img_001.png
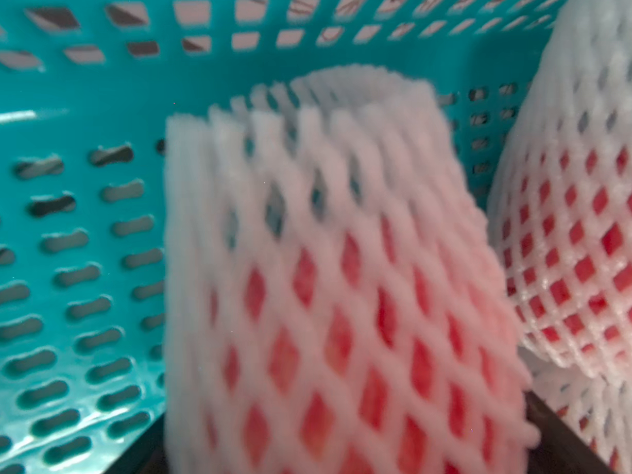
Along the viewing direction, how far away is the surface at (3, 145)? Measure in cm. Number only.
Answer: 8.5
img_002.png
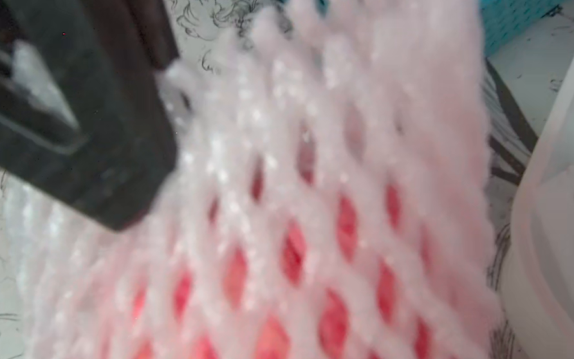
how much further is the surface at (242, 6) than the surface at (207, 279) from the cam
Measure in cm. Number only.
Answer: 28.7
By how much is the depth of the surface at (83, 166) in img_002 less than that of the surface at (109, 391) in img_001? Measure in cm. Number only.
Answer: 5.1
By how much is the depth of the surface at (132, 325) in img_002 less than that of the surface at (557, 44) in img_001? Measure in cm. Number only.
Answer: 2.0
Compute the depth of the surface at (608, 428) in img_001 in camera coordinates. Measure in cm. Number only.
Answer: 9.9
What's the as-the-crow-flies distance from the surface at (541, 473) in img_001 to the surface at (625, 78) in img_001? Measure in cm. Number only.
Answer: 8.1
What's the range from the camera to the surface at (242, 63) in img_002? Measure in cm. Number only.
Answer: 6.2
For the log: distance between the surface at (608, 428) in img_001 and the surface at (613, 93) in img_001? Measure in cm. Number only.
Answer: 9.1
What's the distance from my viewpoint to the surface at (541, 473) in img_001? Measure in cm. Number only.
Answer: 6.7
